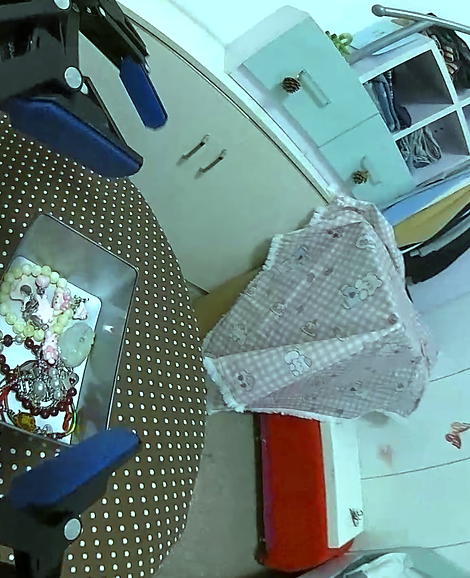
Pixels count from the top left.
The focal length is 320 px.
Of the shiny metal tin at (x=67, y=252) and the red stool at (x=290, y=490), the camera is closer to the shiny metal tin.
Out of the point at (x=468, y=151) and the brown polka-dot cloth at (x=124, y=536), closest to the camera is the brown polka-dot cloth at (x=124, y=536).
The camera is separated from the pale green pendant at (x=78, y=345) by 237 mm.
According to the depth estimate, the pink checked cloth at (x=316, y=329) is 899 mm from the camera.
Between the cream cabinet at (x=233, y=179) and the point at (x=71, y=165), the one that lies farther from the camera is the cream cabinet at (x=233, y=179).
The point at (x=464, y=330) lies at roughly 1183 mm from the camera.
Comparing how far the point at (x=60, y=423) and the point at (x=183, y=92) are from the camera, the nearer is the point at (x=60, y=423).
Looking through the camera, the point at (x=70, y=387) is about 216 mm away.
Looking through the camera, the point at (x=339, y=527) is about 931 mm away.
